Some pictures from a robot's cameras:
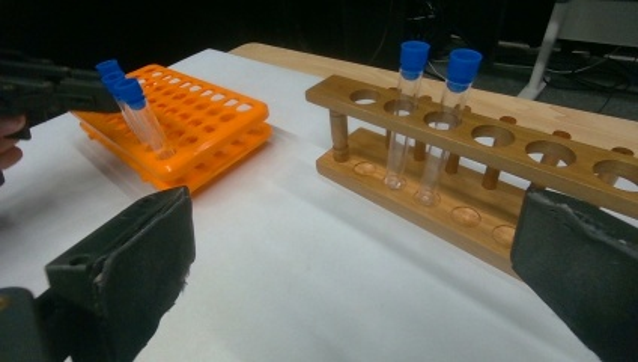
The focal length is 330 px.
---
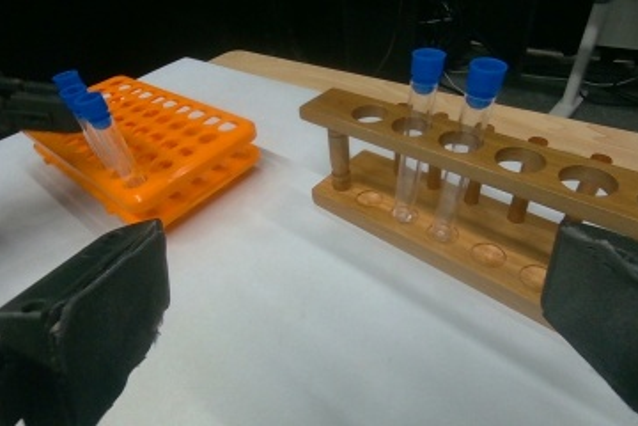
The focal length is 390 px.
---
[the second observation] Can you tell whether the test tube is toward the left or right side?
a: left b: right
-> b
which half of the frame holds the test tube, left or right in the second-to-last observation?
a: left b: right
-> b
